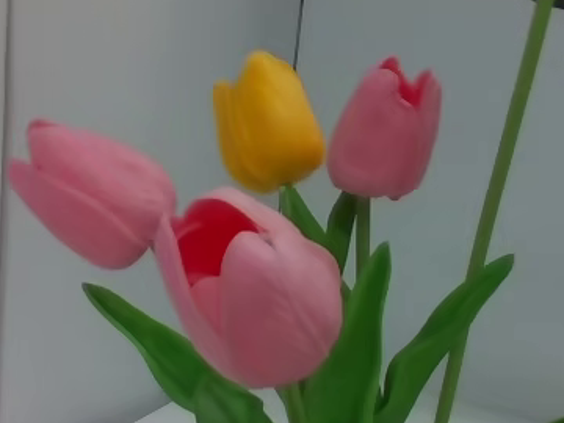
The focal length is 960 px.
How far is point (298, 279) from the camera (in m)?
0.18
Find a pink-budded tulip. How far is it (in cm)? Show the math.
Location: (101, 195)
Edges: (58, 238), (117, 143)
Span in pixels = sqrt((117 - 58)**2 + (238 - 143)**2) = 112 px
Actual span ~ 3.0 cm
Depth = focal length * actual span / span in pixels = 960 * 3.0 / 112 = 25.7 cm
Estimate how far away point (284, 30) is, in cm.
102.7
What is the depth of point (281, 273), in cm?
17.8
